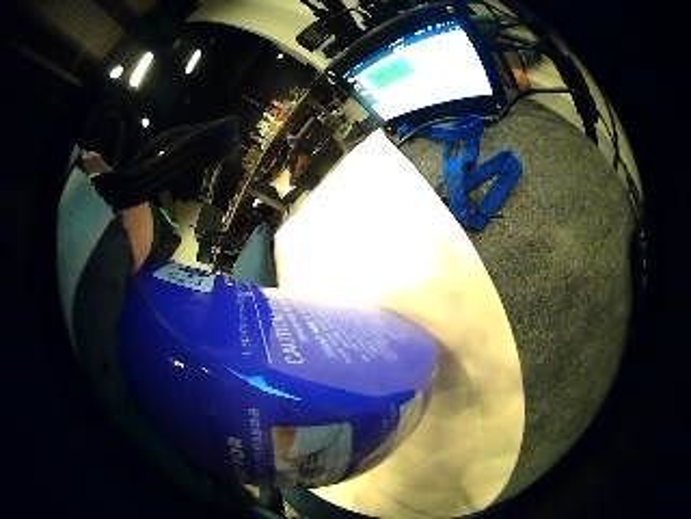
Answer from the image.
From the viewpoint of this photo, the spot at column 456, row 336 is 6.6 centimeters away.
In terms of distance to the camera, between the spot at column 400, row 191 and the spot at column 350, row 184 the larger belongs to the spot at column 350, row 184.
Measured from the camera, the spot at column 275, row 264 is 25.0 centimeters away.
